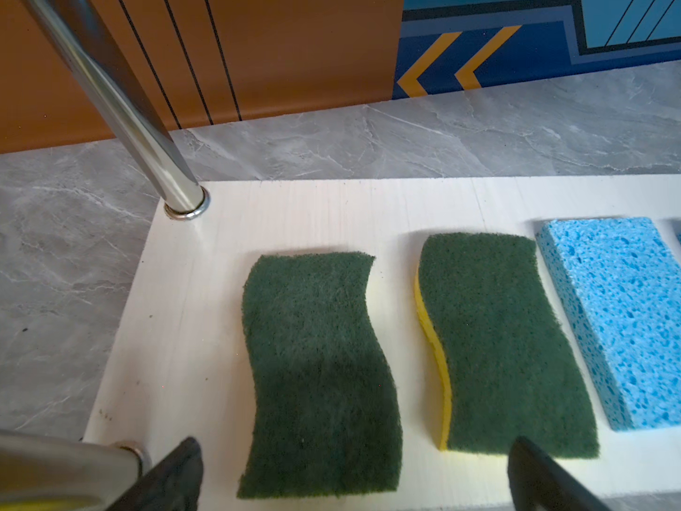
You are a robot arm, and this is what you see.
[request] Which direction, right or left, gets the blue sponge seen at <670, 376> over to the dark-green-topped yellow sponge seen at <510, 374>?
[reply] Left.
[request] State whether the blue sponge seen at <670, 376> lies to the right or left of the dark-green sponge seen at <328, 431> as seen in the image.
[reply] Right.
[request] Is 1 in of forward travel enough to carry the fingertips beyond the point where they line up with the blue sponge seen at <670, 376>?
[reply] Nope.
